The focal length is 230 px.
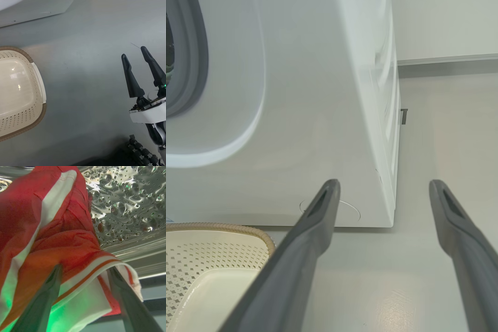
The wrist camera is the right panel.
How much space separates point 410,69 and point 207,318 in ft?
2.96

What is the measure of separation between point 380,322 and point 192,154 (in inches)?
14.67

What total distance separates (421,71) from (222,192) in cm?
74.3

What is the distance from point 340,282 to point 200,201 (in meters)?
0.28

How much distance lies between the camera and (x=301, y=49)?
0.636 ft

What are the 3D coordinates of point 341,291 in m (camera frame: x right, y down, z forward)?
(0.016, 0.211, 0.388)

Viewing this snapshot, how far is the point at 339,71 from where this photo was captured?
0.20 meters

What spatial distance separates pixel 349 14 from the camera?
0.17 metres

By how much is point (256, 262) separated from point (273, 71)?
1.108 feet

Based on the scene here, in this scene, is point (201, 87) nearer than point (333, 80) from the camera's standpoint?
No

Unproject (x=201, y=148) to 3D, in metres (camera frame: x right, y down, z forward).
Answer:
(-0.179, -0.025, 0.353)

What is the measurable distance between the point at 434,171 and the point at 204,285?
1.678 ft

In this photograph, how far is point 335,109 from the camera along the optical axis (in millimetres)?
233

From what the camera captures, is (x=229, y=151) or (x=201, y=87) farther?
(x=229, y=151)

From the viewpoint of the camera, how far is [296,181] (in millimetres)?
343

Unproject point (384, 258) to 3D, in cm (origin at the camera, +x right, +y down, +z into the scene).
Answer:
(9.3, 16.6, 40.1)

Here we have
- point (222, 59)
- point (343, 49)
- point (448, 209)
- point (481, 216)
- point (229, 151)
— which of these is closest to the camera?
point (448, 209)

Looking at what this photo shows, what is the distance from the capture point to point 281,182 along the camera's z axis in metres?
0.35

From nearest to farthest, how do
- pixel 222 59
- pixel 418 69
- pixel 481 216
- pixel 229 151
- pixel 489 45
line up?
pixel 222 59 < pixel 229 151 < pixel 481 216 < pixel 489 45 < pixel 418 69

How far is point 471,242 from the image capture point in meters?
0.07

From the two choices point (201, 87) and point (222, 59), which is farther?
point (201, 87)

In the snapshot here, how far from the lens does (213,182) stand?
1.281 feet

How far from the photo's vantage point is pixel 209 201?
44.3cm
